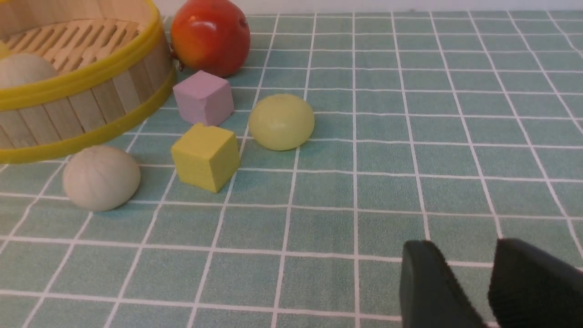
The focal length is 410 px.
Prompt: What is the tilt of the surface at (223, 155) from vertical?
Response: 3 deg

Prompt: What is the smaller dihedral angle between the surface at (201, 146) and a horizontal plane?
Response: 1 deg

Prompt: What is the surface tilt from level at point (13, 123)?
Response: 89 deg

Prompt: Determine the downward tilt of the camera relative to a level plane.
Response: 44 deg

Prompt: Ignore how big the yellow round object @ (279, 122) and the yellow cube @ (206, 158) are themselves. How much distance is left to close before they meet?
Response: 19 millimeters

